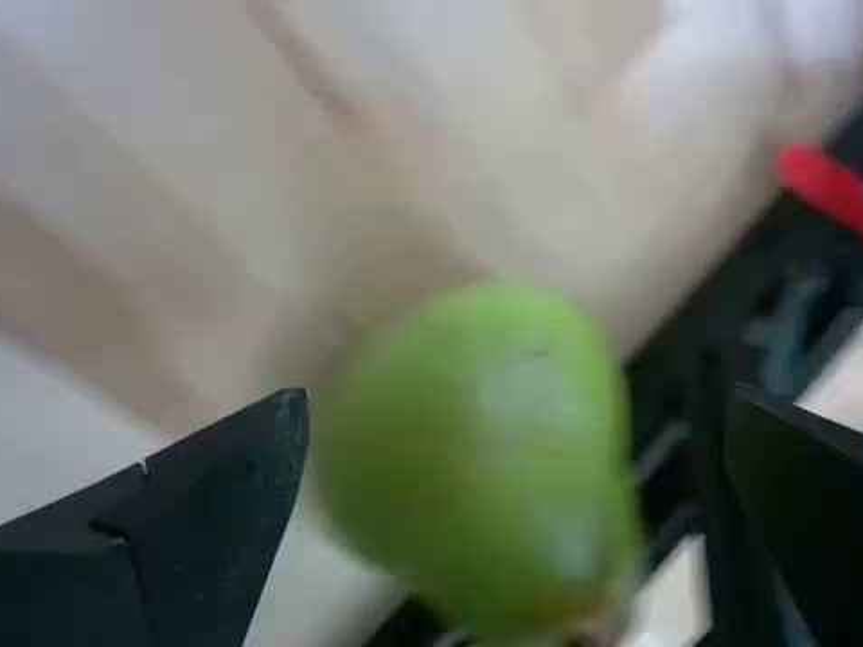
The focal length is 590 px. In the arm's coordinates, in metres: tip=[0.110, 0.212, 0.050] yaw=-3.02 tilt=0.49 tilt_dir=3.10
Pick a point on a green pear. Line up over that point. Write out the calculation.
Green pear: at (470, 423)
Spot straight below the gripper: (456, 352)
Gap right in the picture ≈ -0.002 m
Gap up in the picture ≈ -0.012 m
Picture right, in the arm's axes = (cos(yaw), sin(yaw)) = (cos(-3.02), sin(-3.02)) = (-0.993, -0.121)
Picture up, in the arm's axes = (-sin(yaw), cos(yaw)) = (0.121, -0.993)
Move = gap right × picture right + gap up × picture up = -0.002 × (-0.993, -0.121) + (-0.012) × (0.121, -0.993) = (0.001, 0.012) m
Goal = tip + move = (0.110, 0.212) + (0.001, 0.012) = (0.111, 0.224) m
Distance to move = √(0.001² + 0.012²) = 0.012 m
Lined up before the move (within 0.02 m)? 0.012 < 0.02, so yes
